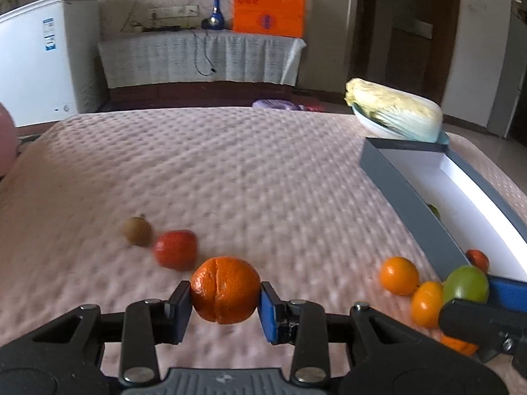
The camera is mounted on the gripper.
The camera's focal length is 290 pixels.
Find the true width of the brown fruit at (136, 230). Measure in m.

0.025

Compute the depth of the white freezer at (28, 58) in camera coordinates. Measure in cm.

119.8

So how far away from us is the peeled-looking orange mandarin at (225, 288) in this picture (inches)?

5.3

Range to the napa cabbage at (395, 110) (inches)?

16.6

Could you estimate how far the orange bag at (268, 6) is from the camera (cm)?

128.5

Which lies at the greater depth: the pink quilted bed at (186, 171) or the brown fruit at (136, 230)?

pink quilted bed

